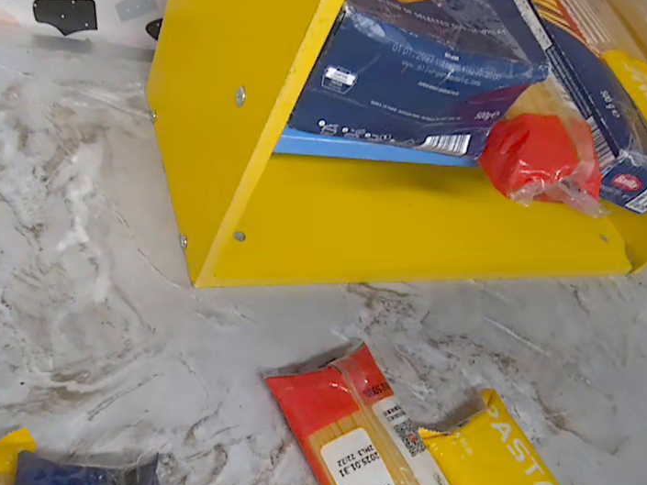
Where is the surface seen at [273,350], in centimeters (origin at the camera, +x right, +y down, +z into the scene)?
(-4.0, 7.6, 44.5)

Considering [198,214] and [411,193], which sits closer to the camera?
[198,214]

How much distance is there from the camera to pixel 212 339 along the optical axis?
42.8 cm

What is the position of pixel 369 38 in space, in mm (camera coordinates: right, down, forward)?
(20, -93, 326)

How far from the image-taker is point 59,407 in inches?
13.77

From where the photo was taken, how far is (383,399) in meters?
0.43

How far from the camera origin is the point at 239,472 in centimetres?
37.9

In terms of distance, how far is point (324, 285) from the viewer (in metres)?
0.51

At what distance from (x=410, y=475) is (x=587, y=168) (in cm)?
21.3

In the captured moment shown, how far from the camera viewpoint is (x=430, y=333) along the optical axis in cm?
52.5

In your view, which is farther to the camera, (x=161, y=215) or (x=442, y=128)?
(x=161, y=215)

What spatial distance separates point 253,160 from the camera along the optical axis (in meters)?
0.37

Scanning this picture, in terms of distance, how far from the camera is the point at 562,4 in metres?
0.53

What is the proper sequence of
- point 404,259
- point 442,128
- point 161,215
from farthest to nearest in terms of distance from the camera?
point 404,259 > point 161,215 > point 442,128

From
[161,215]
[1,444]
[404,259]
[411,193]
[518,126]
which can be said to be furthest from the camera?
[411,193]

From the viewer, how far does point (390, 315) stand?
518 mm

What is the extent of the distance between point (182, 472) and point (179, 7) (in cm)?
31.7

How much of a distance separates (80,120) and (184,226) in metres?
0.13

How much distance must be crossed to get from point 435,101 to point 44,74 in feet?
1.10

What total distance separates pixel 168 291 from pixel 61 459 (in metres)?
0.14

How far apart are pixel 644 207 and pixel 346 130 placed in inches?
9.35

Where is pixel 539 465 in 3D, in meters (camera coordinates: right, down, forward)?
(0.151, 0.152, 0.458)

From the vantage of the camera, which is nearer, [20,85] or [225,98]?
[225,98]
